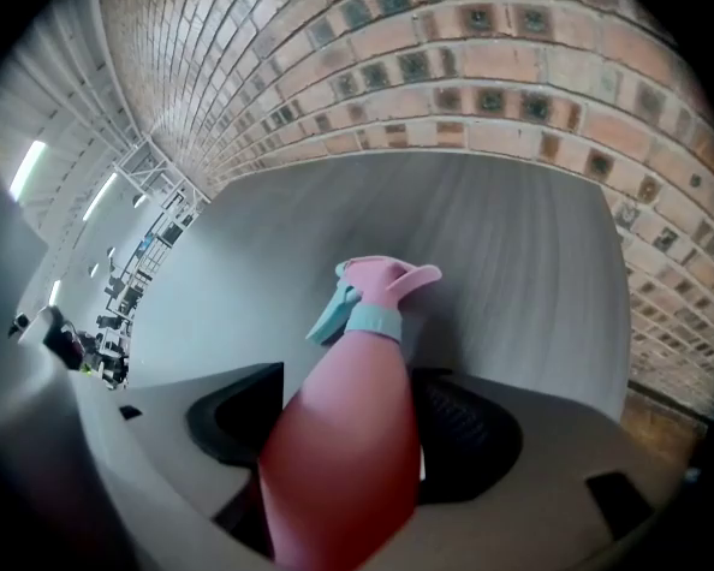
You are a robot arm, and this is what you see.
Camera-to-pixel (331, 292) range in centimeters? Round it. -> 17
between pixel (485, 280) and pixel (315, 173) which is further from camera -> pixel (315, 173)
Distance of pixel (209, 277) from the lens in centimeters? Round it. -> 29
Of the two, pixel (418, 188) and pixel (487, 369), which is closest to the camera? -> pixel (487, 369)
Next, the distance between pixel (351, 225) and pixel (315, 173). [centimeters] Round it. -> 21
